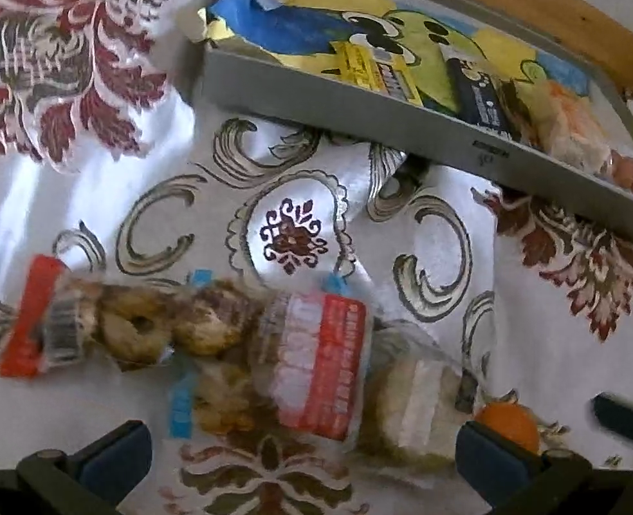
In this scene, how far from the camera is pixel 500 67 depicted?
1.306 ft

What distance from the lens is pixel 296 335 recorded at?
17.7 cm

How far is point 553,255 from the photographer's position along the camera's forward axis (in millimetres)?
255

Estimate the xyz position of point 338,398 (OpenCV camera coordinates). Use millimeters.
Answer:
(8, 50, 165)

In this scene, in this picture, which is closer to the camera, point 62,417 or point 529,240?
point 62,417

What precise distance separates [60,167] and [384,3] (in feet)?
1.120

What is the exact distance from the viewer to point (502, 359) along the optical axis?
234mm

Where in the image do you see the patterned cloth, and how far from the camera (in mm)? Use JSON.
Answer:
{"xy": [11, 56], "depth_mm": 199}

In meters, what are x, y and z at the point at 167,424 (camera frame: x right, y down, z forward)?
(-0.057, 0.063, 0.169)

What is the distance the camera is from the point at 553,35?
16.63 inches

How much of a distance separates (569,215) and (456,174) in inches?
3.27

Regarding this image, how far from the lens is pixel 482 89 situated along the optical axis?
0.328 meters

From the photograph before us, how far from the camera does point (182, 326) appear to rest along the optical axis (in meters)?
0.163

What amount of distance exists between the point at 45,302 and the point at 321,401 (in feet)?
0.385

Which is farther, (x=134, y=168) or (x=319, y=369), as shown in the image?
(x=134, y=168)

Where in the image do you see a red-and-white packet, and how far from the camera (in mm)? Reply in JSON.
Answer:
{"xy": [317, 362], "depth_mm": 171}

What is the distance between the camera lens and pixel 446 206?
252mm

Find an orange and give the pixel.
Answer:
(507,423)

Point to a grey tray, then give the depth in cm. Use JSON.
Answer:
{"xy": [430, 140], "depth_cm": 26.1}

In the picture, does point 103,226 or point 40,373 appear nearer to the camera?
point 40,373

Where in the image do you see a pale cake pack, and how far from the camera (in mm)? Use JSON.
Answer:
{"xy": [413, 411], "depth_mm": 183}

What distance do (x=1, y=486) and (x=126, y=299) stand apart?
0.102 m

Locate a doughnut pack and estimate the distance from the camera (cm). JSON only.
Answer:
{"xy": [134, 320], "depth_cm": 16.3}
